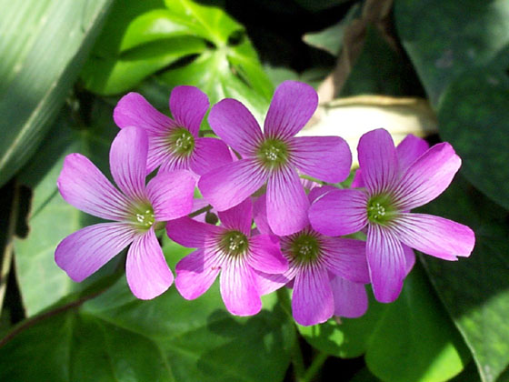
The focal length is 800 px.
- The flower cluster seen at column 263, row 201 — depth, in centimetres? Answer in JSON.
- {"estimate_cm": 8.8}
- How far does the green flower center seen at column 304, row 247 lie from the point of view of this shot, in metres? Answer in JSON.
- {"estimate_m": 0.091}
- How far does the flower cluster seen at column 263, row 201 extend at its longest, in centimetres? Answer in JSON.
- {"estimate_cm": 4.5}
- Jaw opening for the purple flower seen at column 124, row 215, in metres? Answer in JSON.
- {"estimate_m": 0.018}
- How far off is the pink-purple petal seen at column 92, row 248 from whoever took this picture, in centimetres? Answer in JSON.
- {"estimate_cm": 8.8}
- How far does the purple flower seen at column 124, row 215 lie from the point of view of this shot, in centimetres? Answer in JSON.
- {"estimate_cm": 9.2}
